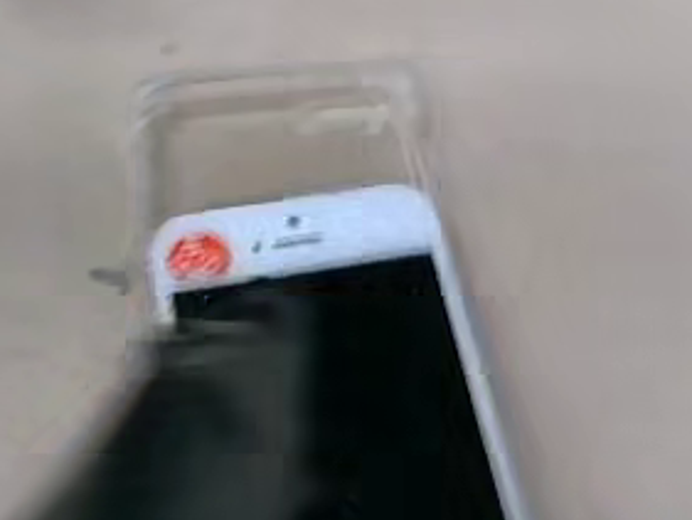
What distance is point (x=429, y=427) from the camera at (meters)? 0.167 meters.
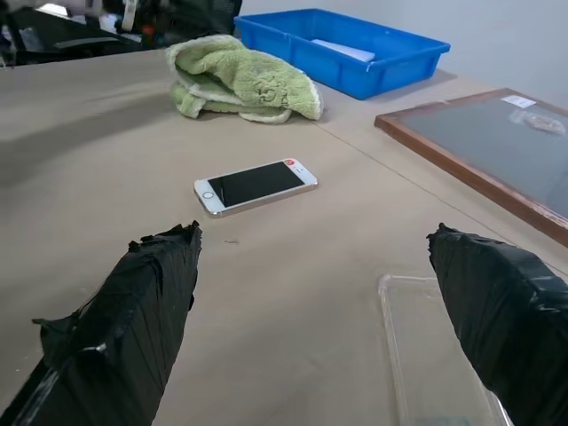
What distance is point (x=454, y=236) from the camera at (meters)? 0.092 meters.
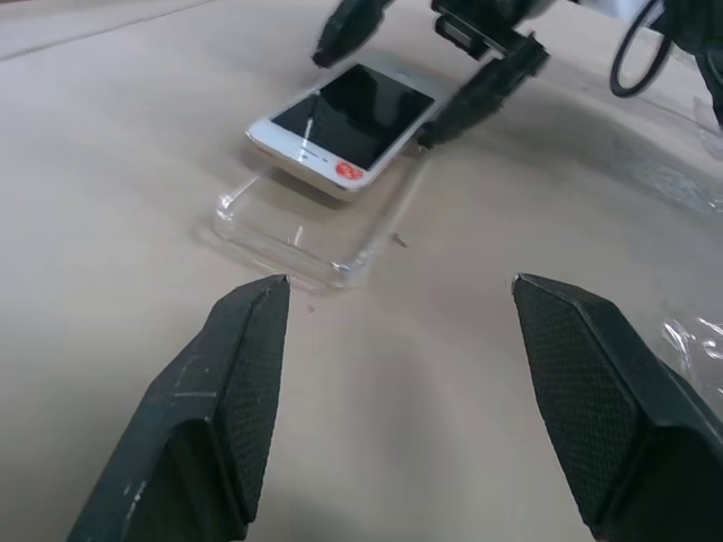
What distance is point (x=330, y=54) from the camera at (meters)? 0.216 meters.
